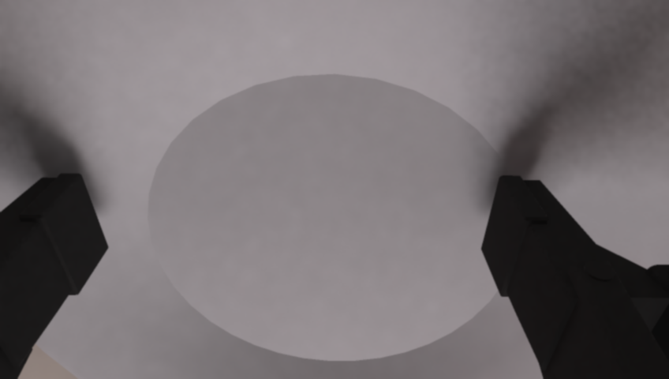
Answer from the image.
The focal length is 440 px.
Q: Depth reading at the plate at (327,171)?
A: Depth: 11.2 cm.
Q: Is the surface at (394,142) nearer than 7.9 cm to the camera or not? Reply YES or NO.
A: NO
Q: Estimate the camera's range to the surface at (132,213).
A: Approximately 12.1 cm.
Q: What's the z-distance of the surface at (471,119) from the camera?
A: Around 10.2 cm.
